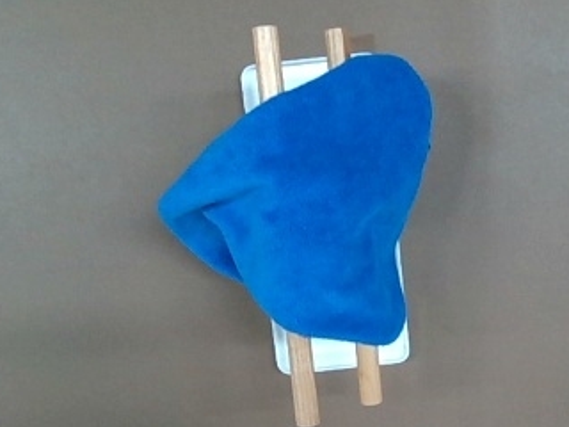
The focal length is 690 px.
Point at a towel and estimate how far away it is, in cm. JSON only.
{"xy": [306, 212], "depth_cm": 39.7}
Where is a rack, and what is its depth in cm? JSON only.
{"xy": [306, 401], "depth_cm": 42.6}
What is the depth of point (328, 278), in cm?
41.0
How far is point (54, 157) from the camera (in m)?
0.531
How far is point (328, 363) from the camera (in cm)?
53.7
